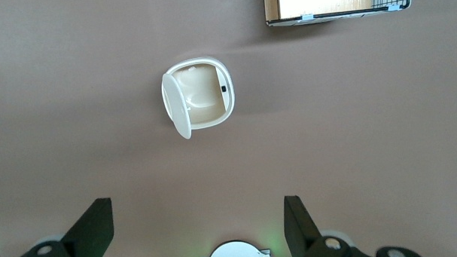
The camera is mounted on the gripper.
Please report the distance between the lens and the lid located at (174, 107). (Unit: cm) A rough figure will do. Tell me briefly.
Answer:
Roughly 55 cm from the viewpoint.
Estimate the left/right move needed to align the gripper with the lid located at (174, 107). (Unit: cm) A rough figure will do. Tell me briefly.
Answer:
Estimate: 8 cm to the left.
